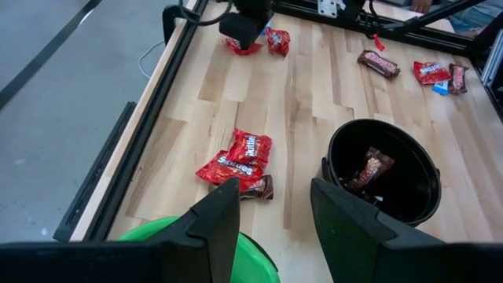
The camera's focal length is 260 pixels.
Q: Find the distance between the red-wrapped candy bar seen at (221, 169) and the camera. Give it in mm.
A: It's 385 millimeters away.
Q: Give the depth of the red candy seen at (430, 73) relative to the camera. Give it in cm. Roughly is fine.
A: The depth is 61 centimeters.
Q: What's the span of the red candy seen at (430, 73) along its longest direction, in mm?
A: 83 millimeters end to end.
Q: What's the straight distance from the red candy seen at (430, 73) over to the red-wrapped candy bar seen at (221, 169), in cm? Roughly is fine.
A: The distance is about 56 centimeters.
